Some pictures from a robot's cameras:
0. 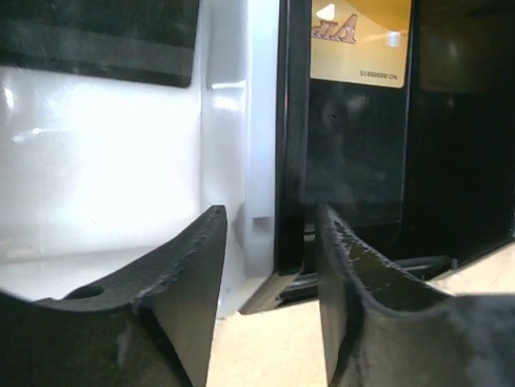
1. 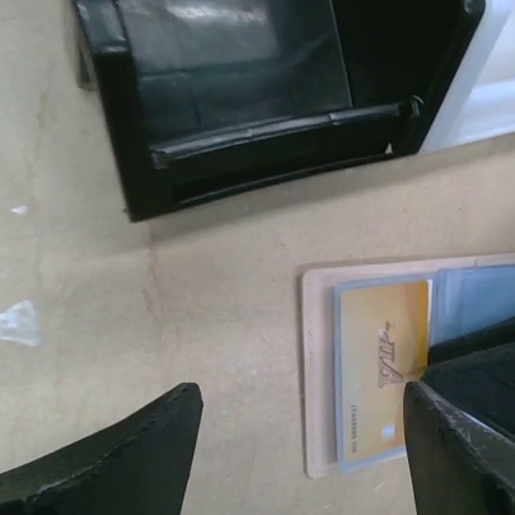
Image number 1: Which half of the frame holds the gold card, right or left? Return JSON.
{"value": "right"}
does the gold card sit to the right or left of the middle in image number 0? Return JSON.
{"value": "right"}
